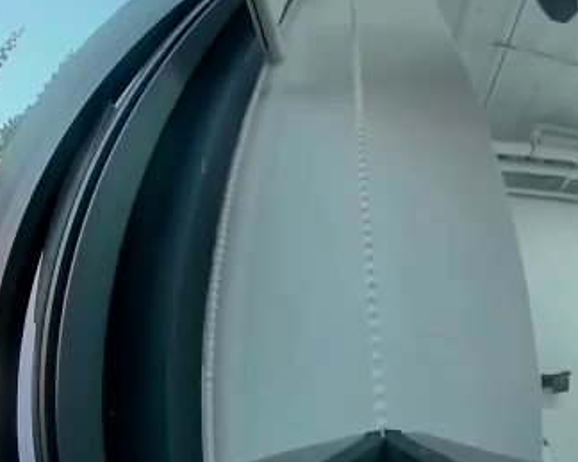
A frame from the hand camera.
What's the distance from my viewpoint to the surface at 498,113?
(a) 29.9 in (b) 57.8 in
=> (b) 57.8 in
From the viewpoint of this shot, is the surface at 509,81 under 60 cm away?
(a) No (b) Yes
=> (a) No
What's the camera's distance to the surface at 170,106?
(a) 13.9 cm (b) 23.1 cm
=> (b) 23.1 cm
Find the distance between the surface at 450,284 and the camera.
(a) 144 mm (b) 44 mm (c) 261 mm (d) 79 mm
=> (a) 144 mm
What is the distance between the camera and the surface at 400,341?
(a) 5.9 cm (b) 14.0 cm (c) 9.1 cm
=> (b) 14.0 cm
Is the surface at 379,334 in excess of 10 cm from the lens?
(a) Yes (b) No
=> (a) Yes
